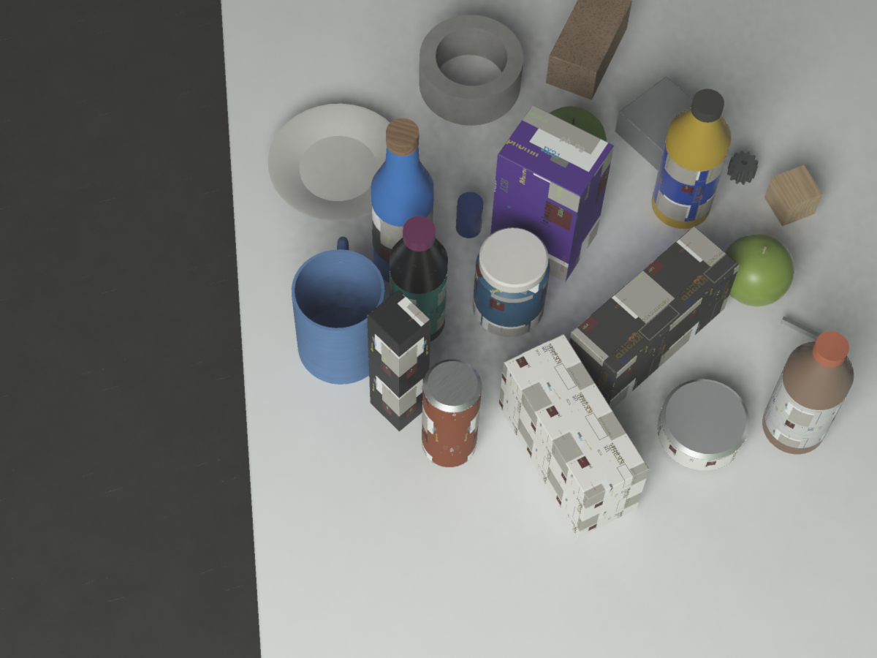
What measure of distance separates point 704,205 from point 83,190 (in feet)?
4.21

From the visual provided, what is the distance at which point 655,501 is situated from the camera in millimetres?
1641

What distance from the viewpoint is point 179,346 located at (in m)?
2.60

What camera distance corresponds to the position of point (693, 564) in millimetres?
1613

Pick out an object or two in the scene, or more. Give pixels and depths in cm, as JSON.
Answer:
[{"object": "mug", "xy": [335, 303], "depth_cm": 172.1}, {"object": "box", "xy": [552, 186], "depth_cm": 161.7}]

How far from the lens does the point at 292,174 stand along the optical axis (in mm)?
1795

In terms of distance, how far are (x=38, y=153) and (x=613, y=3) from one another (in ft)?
4.02

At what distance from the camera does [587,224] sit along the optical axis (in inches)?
67.05

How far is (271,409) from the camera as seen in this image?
5.508ft

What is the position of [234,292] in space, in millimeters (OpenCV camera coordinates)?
(-313, -56, 2642)

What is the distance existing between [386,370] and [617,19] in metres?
0.52

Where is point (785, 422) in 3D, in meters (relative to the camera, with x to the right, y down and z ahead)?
(0.327, 0.088, 1.622)

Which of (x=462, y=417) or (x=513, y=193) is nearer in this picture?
(x=462, y=417)

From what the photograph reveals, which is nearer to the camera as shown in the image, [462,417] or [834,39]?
[462,417]

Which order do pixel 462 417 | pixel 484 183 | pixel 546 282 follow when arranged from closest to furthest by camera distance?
pixel 462 417 < pixel 546 282 < pixel 484 183

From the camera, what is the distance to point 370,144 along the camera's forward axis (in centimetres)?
181.8

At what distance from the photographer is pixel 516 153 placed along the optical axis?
1626 millimetres

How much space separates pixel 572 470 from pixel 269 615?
30.9 centimetres
